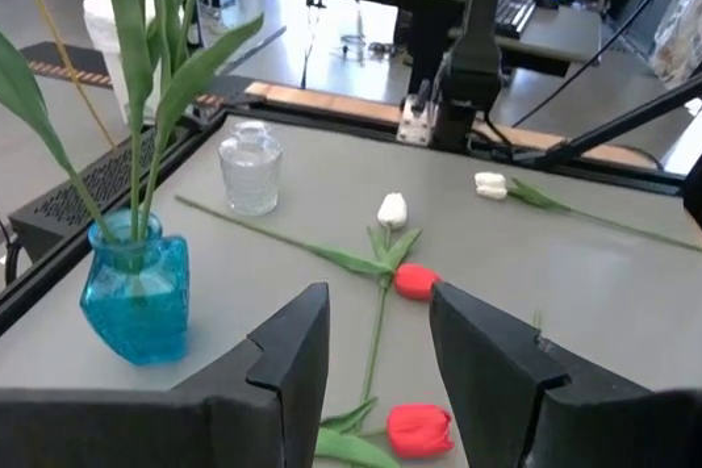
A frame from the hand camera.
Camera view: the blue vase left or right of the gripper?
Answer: left
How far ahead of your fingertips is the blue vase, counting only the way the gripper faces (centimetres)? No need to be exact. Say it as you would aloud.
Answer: sixteen centimetres
